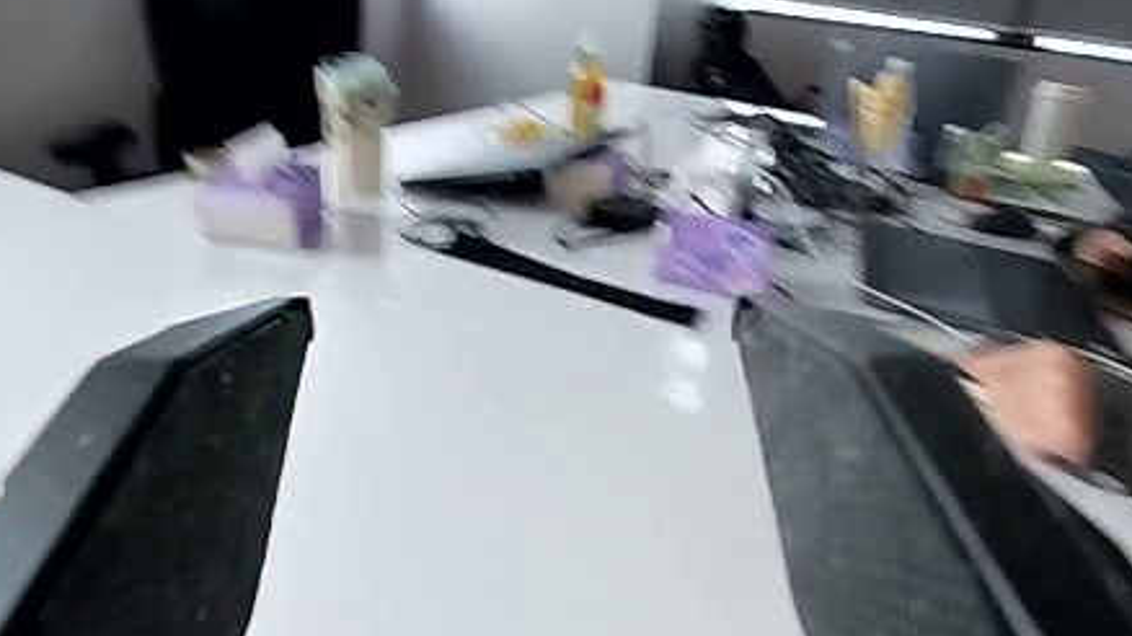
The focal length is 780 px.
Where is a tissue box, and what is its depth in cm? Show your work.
Location: (275, 208)
Endpoints: (197, 204), (321, 204)
Size in the image = 321 - 197 = 124 px
Physical size ≈ 11.2 cm
Distance from the camera = focal length * physical size / size in the image = 780 * 11.2 / 124 = 70.5 cm
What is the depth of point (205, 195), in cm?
73.6
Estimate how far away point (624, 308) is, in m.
0.72
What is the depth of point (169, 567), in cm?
6.8
